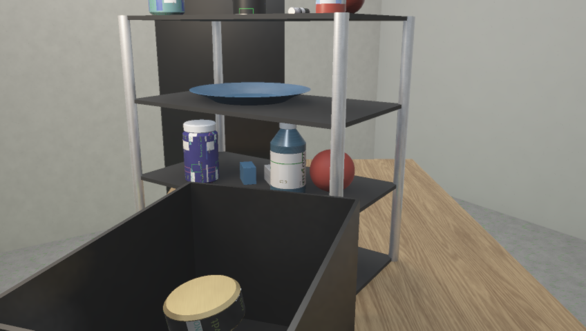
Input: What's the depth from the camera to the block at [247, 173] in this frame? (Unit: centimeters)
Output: 91.2 cm
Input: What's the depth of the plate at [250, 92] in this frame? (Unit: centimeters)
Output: 99.3 cm
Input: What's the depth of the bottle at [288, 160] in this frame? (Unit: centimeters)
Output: 83.4 cm
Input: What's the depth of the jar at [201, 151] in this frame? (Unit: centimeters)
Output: 89.4 cm
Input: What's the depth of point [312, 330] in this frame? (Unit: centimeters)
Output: 43.8 cm
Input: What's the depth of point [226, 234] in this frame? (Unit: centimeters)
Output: 73.8 cm
